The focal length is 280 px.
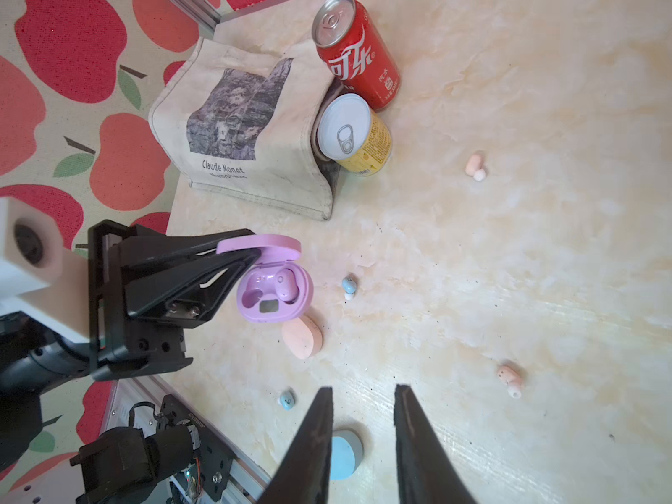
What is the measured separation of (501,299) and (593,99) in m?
0.20

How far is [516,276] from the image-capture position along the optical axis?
0.27m

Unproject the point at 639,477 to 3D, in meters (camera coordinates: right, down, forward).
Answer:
(0.238, 0.165, 0.205)

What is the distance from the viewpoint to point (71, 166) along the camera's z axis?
56.8 centimetres

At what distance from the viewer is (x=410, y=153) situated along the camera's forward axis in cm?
34.6

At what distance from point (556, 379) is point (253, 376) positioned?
392 mm

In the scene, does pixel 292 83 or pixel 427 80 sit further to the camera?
pixel 292 83

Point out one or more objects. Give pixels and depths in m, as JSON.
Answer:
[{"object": "pink case", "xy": [302, 337], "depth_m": 0.377}, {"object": "seated purple bud", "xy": [287, 286], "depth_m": 0.194}, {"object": "blue bud", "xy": [348, 286], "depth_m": 0.359}, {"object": "red can", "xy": [359, 57], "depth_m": 0.293}, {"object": "tabletop", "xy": [567, 261], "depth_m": 0.244}, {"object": "yellow tin", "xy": [355, 135], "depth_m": 0.323}]

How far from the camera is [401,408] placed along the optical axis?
0.278ft

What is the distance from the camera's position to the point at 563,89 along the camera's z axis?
0.26m

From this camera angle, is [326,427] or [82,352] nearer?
[326,427]

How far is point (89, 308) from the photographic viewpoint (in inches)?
7.18

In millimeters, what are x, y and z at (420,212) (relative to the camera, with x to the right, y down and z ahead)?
(103, -44, 329)

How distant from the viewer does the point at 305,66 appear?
39.7 centimetres

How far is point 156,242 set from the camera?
0.19 m

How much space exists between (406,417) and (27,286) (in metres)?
0.18

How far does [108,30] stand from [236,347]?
614 mm

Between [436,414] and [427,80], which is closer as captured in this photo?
[436,414]
